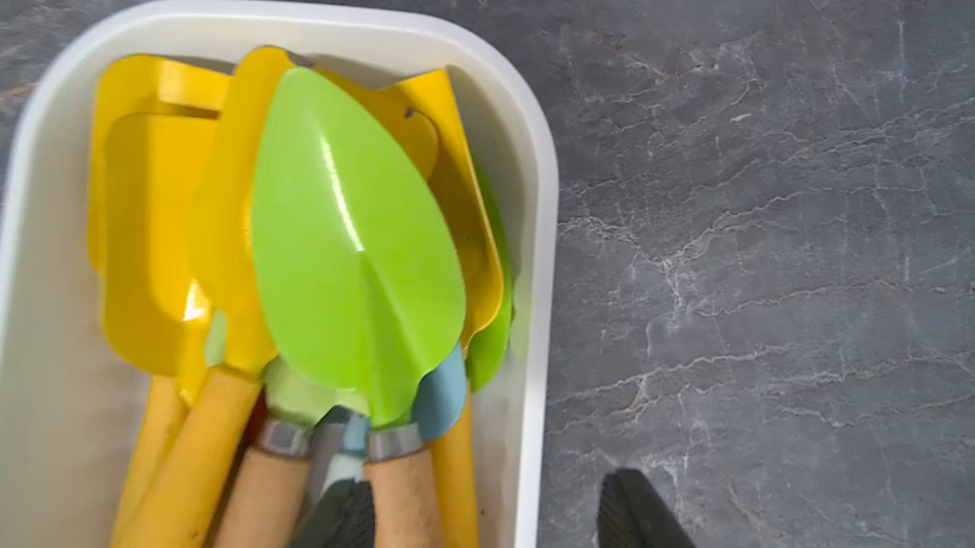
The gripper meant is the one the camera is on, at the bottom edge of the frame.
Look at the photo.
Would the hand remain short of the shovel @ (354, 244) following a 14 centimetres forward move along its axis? no
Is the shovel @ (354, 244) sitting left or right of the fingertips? left
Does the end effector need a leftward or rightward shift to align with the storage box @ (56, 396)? left
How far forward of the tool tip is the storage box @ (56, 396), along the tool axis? 0.068 metres
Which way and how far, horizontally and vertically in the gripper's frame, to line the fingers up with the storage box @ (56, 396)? left: 0.138 metres, then down: 0.040 metres
